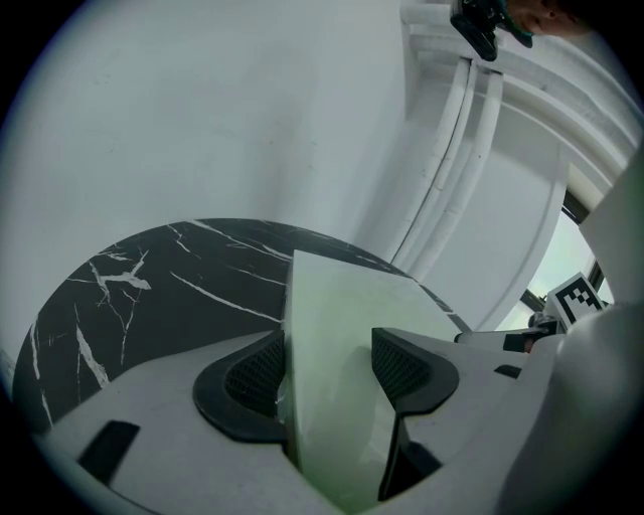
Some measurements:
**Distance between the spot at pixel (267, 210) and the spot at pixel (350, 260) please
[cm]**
I get 29.4 centimetres.

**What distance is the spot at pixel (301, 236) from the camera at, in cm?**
43.5 centimetres from the camera.

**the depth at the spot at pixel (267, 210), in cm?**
About 44.2 centimetres.

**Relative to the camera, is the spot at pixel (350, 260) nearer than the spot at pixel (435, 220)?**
yes

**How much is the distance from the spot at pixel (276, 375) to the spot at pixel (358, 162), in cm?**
It comes to 78.9 centimetres.

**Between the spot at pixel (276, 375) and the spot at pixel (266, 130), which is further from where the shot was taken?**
It would be the spot at pixel (266, 130).

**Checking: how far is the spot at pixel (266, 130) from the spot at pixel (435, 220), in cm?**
My estimate is 74.2 centimetres.

